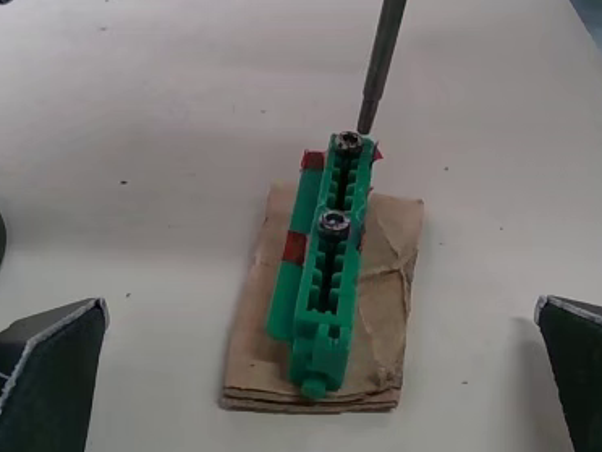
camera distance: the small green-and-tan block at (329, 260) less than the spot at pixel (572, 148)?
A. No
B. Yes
B
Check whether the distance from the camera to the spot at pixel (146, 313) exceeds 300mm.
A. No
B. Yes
A
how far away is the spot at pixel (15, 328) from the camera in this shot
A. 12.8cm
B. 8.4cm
B
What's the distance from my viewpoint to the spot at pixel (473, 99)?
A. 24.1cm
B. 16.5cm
B
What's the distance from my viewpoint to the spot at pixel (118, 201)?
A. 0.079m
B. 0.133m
B
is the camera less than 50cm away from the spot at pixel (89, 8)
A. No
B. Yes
B
